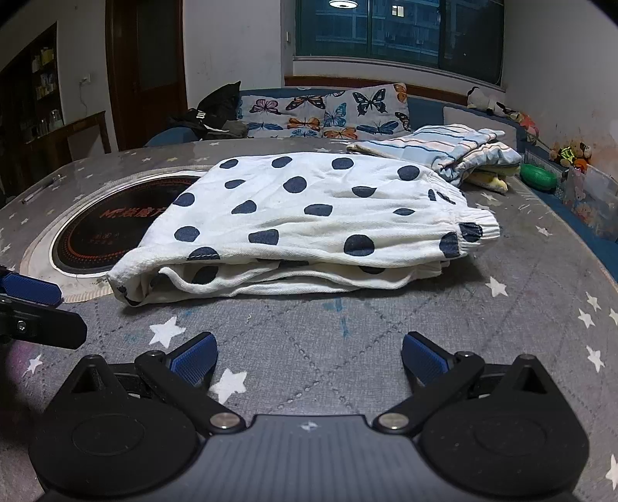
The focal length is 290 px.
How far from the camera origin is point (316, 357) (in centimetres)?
14.9

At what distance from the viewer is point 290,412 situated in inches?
4.88

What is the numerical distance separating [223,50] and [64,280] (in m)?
2.180

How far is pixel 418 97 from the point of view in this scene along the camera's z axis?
162.0 centimetres

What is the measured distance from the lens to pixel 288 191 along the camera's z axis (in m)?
0.242

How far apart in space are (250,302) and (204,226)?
0.249 ft

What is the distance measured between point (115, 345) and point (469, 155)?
428mm

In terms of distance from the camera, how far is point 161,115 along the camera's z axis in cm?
199.5

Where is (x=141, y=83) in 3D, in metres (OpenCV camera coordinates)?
(-1.523, -1.665, 1.853)

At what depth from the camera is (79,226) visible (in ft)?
0.926

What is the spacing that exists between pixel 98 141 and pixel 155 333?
3006mm

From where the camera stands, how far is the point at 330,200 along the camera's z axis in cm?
22.2

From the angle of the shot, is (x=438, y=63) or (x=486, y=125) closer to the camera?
(x=486, y=125)

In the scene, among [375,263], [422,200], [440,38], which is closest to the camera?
[375,263]

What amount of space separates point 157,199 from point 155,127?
2.396 metres

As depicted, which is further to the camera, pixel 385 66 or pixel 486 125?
pixel 385 66

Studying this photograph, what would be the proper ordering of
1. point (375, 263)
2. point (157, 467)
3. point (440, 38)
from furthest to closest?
point (440, 38) → point (375, 263) → point (157, 467)

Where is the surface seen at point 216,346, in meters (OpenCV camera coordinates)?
(-0.049, 0.041, 0.140)

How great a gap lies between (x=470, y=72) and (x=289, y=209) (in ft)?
9.525

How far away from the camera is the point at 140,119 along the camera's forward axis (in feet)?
6.824

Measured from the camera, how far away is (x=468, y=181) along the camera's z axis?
367 millimetres

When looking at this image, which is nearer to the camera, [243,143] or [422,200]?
[422,200]

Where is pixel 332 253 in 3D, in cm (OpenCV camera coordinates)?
(1.4, -0.9, 18.2)
